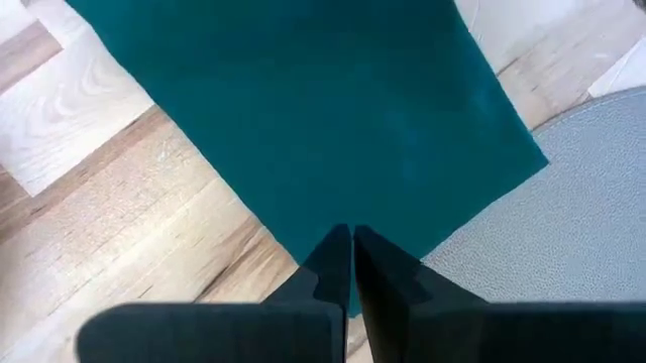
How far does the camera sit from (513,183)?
0.17m

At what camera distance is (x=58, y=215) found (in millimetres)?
143

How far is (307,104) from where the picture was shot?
0.15 metres

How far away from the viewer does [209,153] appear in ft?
0.49

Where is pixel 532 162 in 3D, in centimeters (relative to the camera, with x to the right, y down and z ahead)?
(10.6, -1.1, 16.6)

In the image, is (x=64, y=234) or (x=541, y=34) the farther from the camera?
(x=541, y=34)

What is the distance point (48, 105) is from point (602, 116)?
0.27m

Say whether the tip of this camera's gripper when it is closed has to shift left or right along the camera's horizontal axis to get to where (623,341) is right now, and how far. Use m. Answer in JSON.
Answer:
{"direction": "right", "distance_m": 0.022}

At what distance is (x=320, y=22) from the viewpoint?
0.502ft

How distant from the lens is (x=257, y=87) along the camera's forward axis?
0.490 feet

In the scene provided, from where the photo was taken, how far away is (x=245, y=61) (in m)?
0.15

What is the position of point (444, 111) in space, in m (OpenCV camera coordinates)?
(0.059, -0.036, 0.160)

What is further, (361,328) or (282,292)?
(361,328)

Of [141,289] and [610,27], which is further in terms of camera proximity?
[610,27]

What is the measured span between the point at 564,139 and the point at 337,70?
125 millimetres

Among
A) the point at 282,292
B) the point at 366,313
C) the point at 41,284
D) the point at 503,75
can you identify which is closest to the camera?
the point at 282,292

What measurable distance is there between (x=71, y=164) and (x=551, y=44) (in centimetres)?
24.4

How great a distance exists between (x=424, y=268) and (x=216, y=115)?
0.379ft

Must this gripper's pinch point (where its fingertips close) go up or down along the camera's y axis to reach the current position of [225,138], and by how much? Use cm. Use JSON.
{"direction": "up", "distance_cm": 4.0}

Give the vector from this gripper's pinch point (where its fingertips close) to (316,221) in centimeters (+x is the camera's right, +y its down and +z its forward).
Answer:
(-1.4, -0.2, 4.5)

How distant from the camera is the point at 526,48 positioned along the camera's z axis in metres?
0.17

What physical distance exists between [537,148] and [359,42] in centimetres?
10.6

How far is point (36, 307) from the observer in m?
0.14

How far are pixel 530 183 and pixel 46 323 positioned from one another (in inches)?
9.30

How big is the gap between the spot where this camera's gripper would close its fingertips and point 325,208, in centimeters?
4.7

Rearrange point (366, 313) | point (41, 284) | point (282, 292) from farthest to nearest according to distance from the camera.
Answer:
point (41, 284), point (366, 313), point (282, 292)

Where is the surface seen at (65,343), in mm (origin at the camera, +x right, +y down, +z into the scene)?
(-114, 69, 141)
